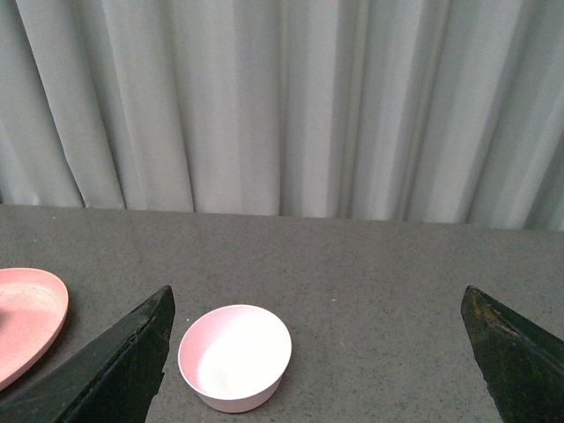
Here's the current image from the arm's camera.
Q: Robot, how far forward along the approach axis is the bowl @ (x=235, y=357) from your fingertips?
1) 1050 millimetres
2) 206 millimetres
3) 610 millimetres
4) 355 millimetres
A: 2)
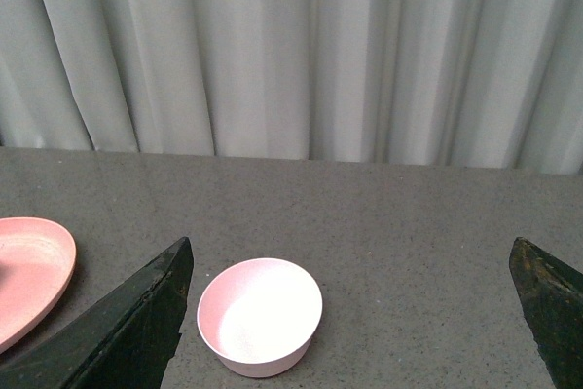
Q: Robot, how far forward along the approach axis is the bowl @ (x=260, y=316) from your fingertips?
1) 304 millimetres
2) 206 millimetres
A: 2)
